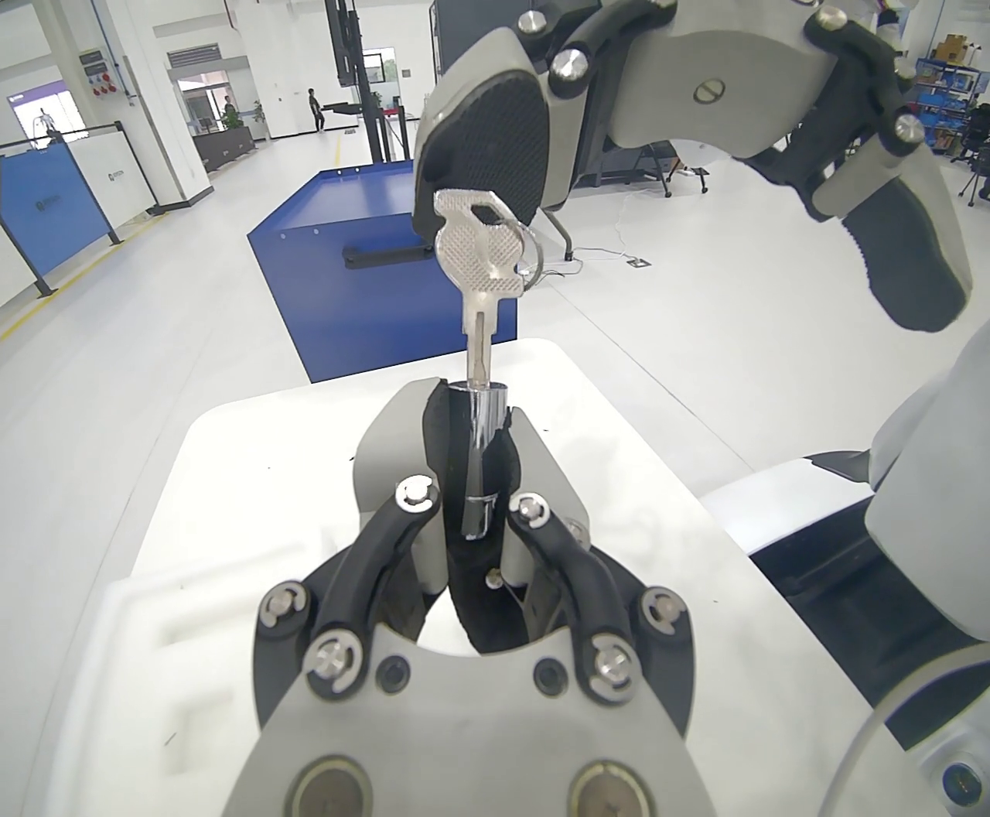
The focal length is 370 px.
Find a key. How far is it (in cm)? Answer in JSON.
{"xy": [479, 256], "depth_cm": 10.5}
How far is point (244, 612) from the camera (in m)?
0.304
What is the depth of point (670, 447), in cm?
126.1
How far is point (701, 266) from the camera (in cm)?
234.4
